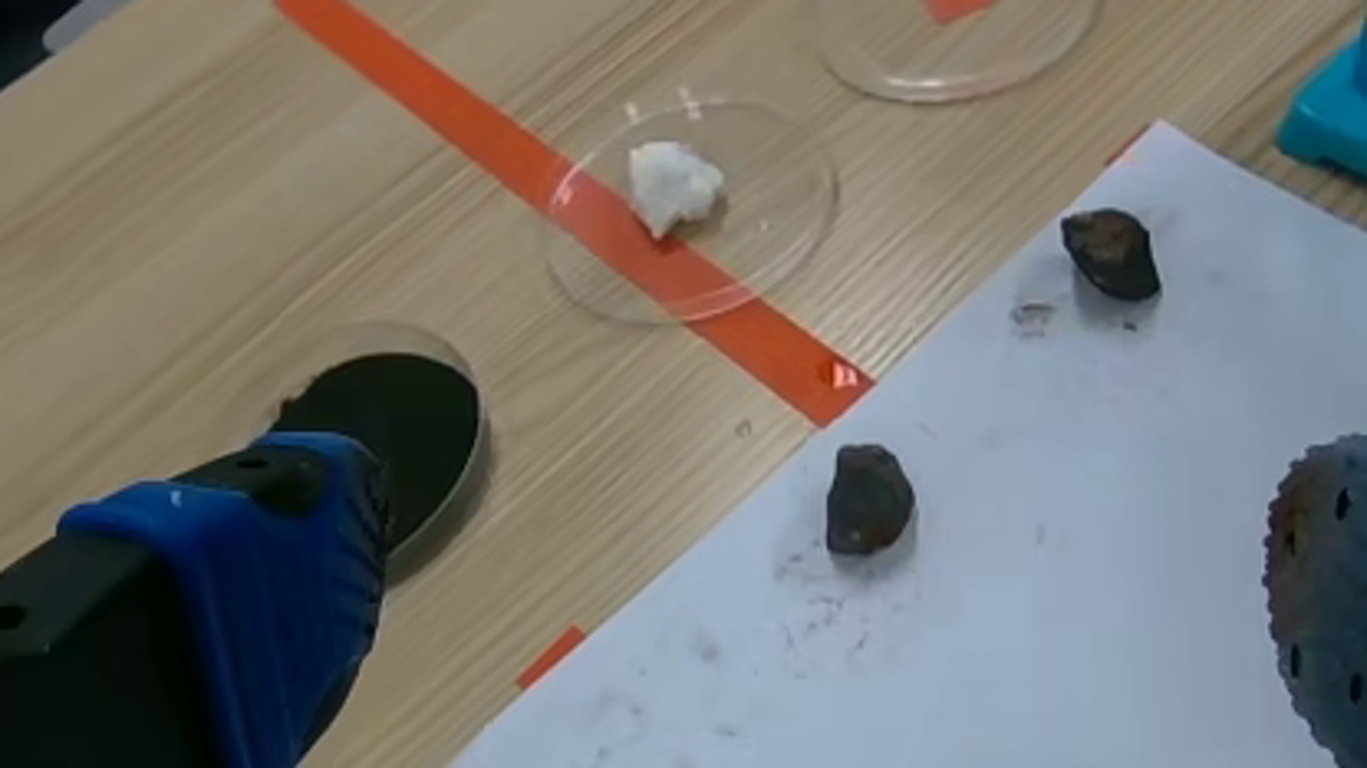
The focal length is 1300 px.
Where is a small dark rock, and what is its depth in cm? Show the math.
Position in the image: (1108, 242)
Edges: (1099, 211), (1120, 298)
Size in the image = sqrt((1120 - 1099)^2 + (298 - 211)^2) = 89 px
Physical size ≈ 2.3 cm
Distance = focal length * physical size / size in the image = 1300 * 2.3 / 89 = 33.6 cm
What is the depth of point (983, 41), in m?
0.405
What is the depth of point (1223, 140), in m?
0.361
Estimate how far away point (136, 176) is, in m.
0.470
